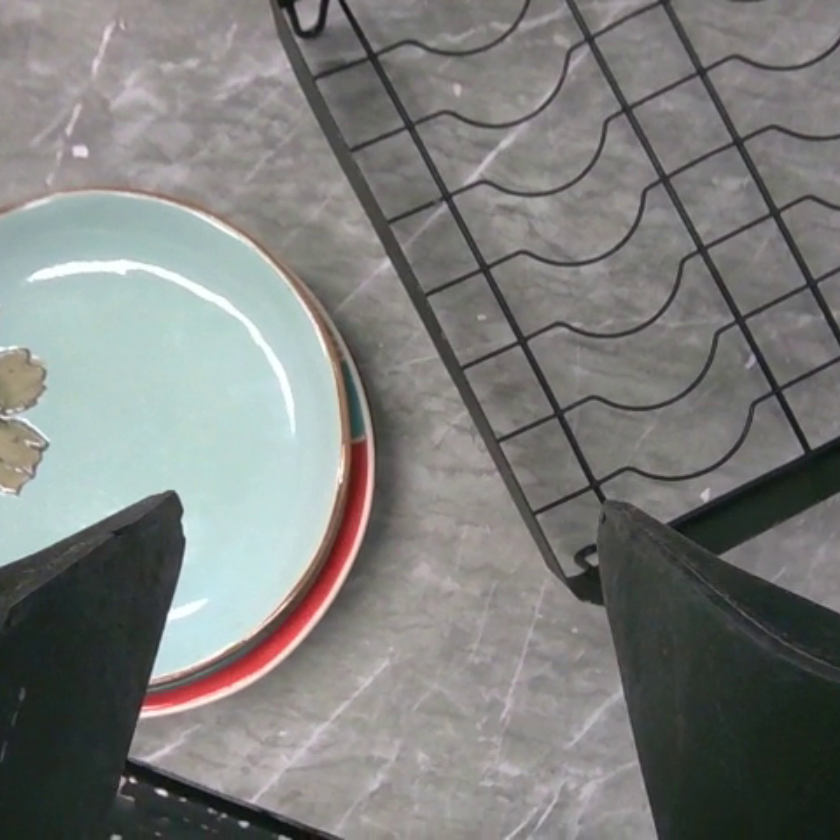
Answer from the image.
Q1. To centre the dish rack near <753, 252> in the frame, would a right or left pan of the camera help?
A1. right

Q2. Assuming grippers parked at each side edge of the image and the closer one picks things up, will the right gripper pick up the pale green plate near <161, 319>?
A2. no

